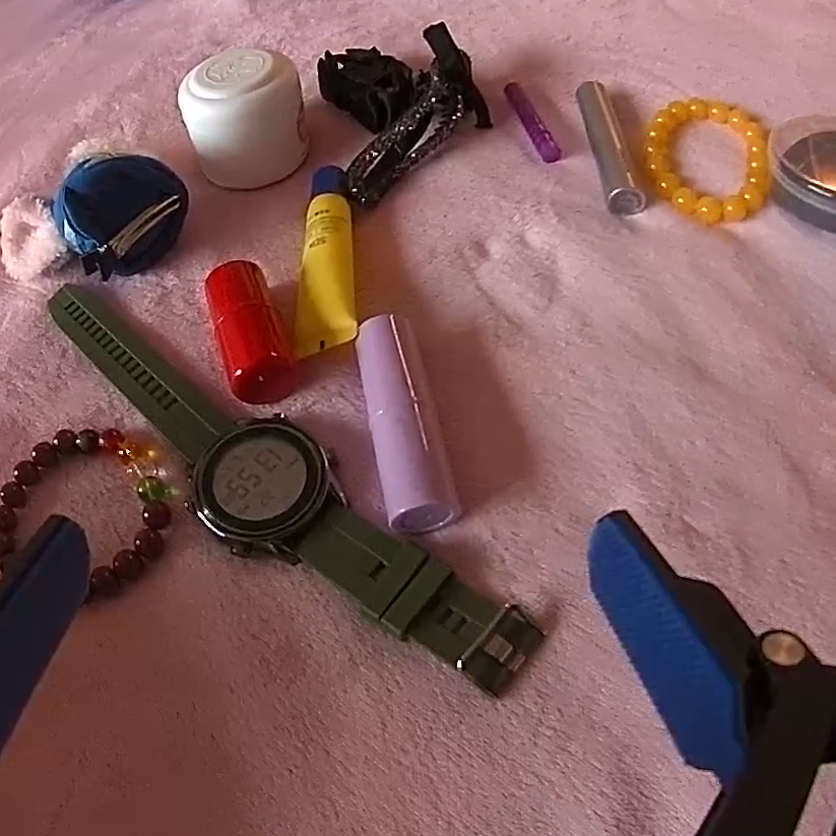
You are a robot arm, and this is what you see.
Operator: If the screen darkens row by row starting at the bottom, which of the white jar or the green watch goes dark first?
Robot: The green watch
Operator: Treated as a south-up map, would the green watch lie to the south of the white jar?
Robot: No
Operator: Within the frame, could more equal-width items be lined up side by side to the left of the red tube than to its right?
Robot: No
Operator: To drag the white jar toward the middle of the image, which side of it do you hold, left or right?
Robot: Right
